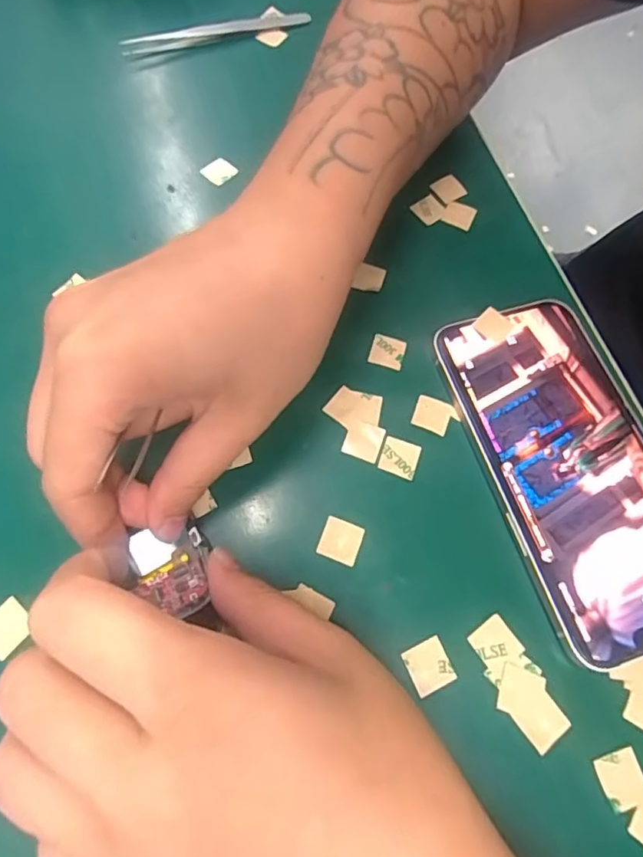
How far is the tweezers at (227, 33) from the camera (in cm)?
34.3
